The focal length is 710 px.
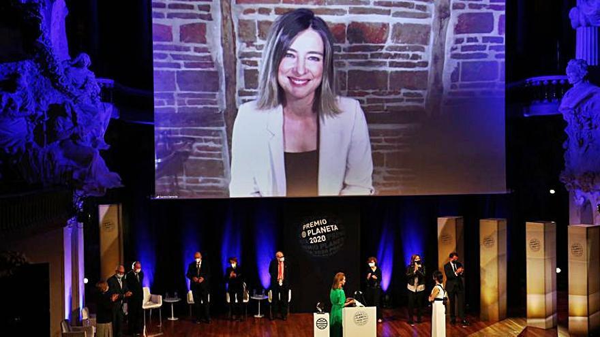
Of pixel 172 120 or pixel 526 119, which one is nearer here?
pixel 172 120

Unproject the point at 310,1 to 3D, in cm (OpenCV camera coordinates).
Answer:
(17, -274, 1164)

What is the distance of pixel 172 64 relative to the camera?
38.0 ft

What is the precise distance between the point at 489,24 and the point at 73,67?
269 inches

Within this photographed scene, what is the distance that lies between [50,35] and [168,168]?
279 cm

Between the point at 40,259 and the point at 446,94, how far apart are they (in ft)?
22.9

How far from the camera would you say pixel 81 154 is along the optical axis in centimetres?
1132

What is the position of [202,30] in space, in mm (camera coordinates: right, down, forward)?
(-1592, -2253, 11531)

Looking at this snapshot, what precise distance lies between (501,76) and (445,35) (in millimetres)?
1209

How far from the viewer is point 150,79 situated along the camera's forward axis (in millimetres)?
13328

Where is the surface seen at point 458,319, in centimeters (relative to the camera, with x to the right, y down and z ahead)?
(279, 266, 1245)

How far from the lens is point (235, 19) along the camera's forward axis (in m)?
11.6

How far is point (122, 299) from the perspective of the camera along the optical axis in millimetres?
10688

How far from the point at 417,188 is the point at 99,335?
5596mm

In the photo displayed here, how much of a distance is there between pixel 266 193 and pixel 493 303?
4460 mm

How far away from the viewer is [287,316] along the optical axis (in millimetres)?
12656

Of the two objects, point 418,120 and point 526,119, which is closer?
point 418,120

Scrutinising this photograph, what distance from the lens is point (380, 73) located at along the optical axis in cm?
1180

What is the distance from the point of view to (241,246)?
13.2 meters

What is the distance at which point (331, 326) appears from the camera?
9.81 metres
